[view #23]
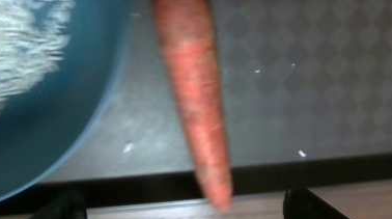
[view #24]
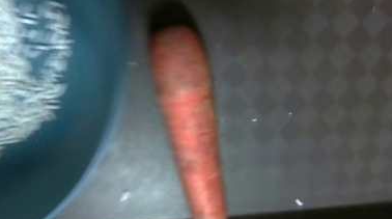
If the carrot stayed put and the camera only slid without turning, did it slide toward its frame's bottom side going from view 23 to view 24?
no
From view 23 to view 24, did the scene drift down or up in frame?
down
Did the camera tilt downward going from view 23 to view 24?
no
